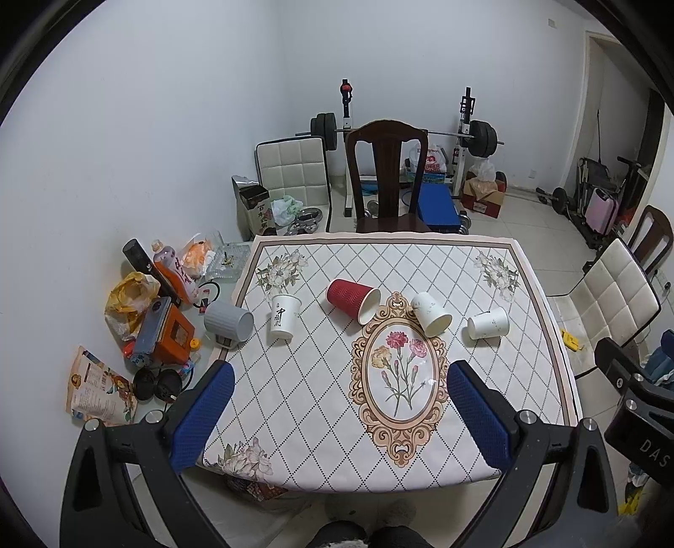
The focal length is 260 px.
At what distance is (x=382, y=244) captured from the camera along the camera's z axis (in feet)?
2.595

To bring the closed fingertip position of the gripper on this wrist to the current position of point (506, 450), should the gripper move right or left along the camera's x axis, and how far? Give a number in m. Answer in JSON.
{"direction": "right", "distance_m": 0.056}

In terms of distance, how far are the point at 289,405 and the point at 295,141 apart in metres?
1.335

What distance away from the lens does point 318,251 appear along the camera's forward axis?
2.599 feet

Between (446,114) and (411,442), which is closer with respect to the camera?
(411,442)

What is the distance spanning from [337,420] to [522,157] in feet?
9.875

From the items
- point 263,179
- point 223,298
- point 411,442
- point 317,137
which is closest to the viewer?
point 411,442

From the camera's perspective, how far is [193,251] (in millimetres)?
769

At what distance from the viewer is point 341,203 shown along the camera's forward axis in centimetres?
231.7

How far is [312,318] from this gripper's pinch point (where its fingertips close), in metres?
0.513

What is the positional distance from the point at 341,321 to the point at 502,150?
263.4 cm

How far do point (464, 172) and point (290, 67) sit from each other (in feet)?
6.032

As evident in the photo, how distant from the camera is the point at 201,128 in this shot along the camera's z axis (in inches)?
31.45

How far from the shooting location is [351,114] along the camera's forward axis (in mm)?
1925

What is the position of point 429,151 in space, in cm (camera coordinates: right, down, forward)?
(77.5, -112.5, 189.6)

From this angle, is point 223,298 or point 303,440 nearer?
point 303,440

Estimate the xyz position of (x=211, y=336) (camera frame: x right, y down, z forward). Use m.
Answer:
(-0.343, 0.140, 0.627)

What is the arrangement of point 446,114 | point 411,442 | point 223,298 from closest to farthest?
point 411,442 < point 223,298 < point 446,114

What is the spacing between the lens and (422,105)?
179.9 cm

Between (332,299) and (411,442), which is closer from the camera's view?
(411,442)

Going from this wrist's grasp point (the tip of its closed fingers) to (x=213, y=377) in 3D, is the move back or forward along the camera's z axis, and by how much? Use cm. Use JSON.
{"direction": "back", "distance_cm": 3.3}

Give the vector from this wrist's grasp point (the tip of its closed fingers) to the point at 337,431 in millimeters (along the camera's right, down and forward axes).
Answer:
(-1, 257, 324)

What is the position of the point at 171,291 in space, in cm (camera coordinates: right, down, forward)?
(-48.4, 2.2, 63.7)

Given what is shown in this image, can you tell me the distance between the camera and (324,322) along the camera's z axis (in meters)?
0.626

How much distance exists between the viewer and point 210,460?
16.13 inches

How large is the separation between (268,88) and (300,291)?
1.571m

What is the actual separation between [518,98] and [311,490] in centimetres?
303.5
